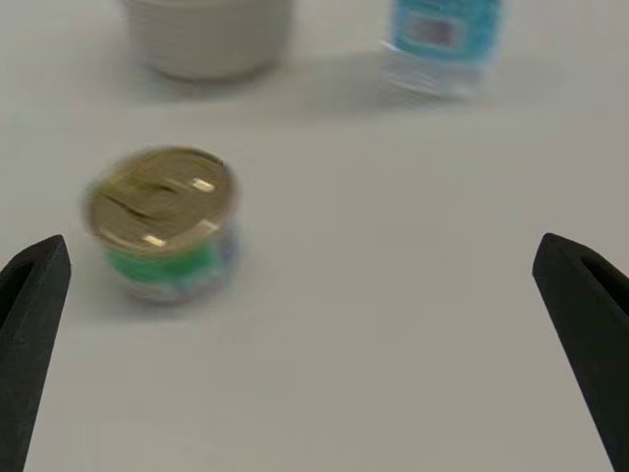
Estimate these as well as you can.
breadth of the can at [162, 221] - 6.5 centimetres
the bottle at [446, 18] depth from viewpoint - 32.9 centimetres
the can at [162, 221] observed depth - 27.0 centimetres
